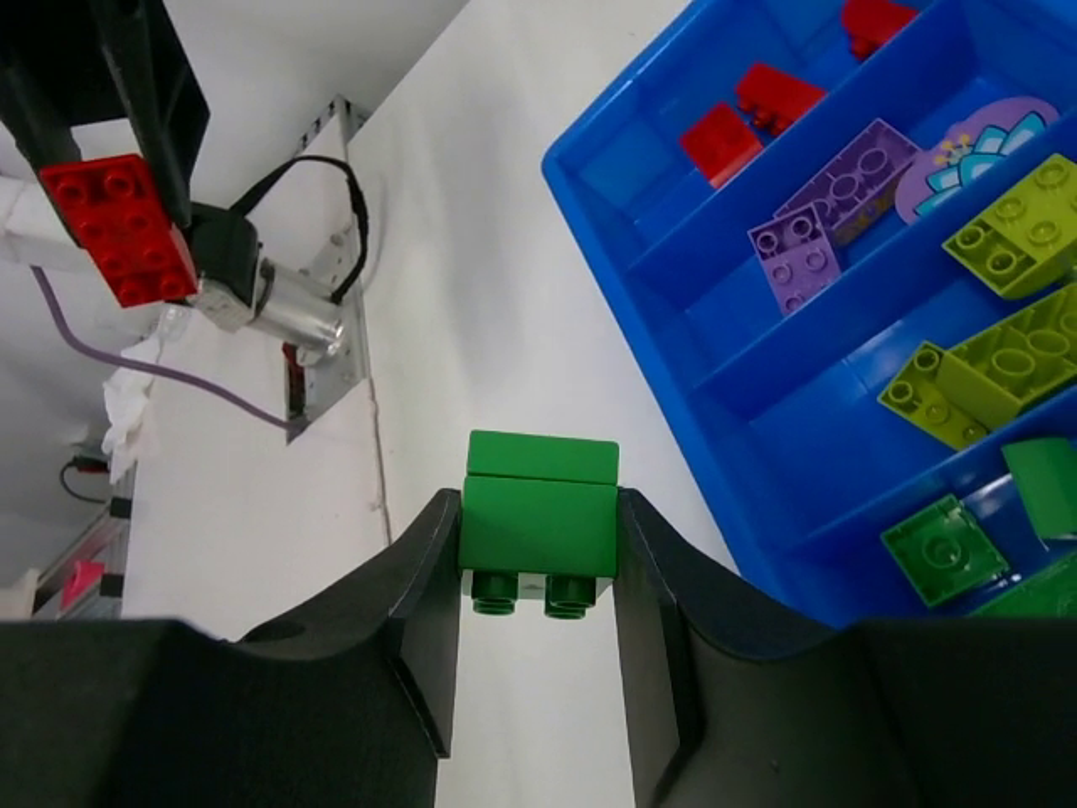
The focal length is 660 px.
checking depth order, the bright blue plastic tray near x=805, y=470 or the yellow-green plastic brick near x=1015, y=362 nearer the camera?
the yellow-green plastic brick
